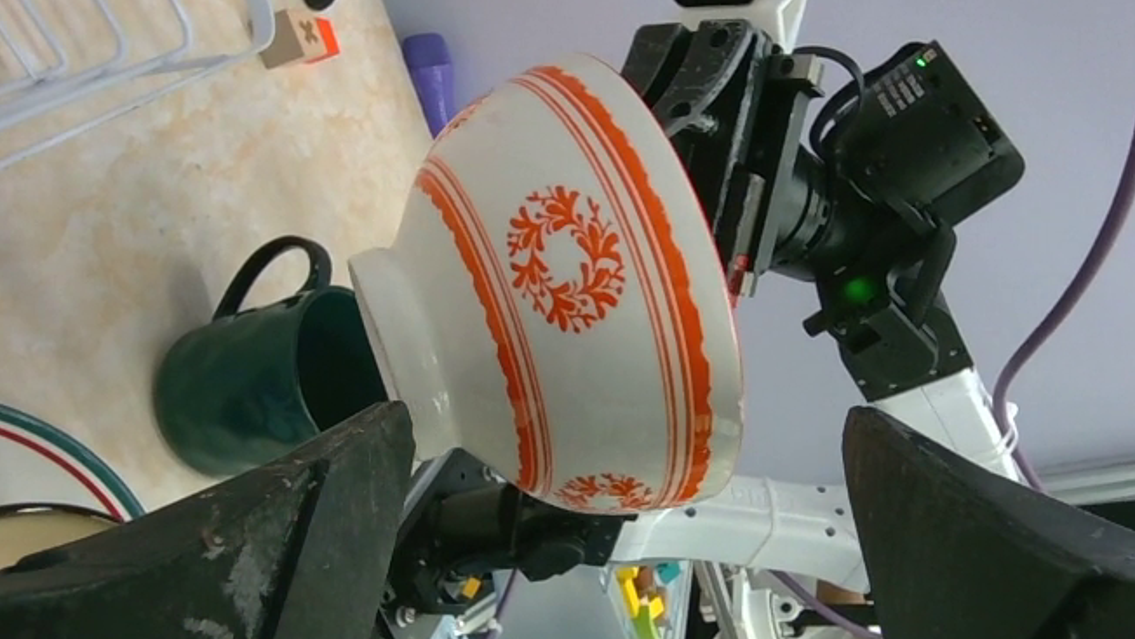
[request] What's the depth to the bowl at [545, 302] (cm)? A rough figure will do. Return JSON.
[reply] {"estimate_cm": 14}
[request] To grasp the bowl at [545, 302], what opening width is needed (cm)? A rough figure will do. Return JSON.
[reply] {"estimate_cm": 7}
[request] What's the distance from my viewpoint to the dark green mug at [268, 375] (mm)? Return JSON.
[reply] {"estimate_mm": 333}
